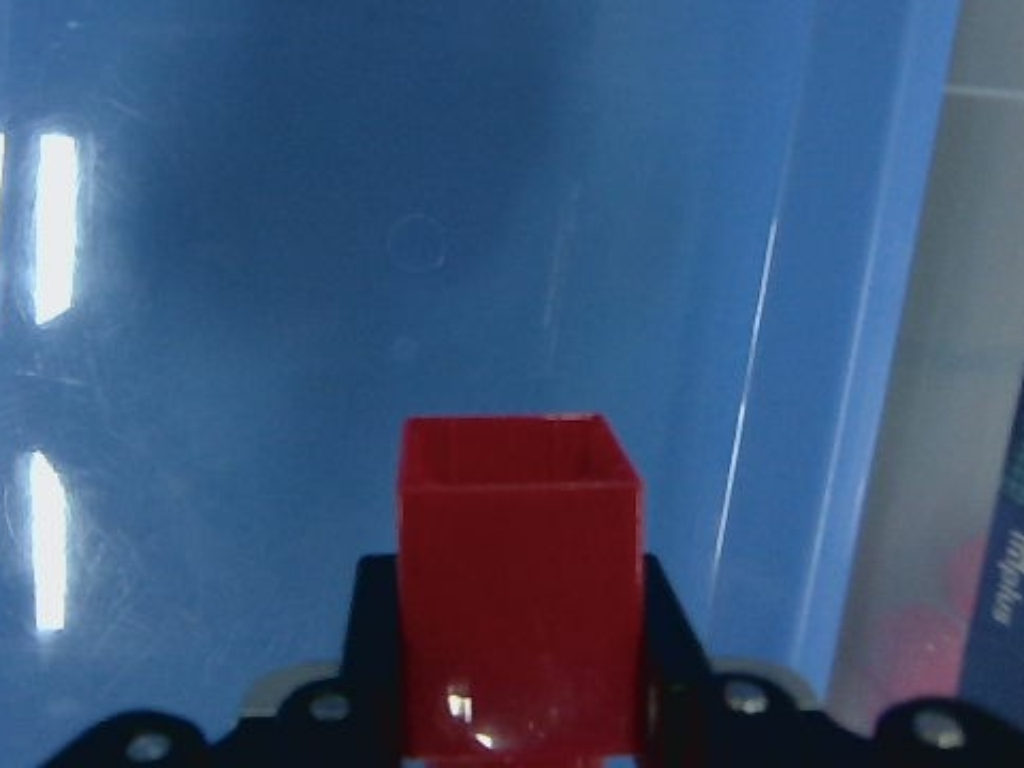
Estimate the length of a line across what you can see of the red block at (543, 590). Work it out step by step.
True size ≈ 3.3 cm
Opposite edges: (397, 590), (645, 590)
Size in pixels = 645 − 397 = 248 px
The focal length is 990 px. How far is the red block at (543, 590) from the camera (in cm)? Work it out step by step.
Depth = focal length × true size ÷ size in pixels = 990 × 3.3 ÷ 248 = 13.2 cm
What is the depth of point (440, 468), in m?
0.158
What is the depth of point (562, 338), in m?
0.276
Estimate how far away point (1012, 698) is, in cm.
22.8
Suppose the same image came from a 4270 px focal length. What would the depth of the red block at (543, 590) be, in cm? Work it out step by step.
Depth = focal length × true size ÷ size in pixels = 4270 × 3.3 ÷ 248 = 56.8 cm
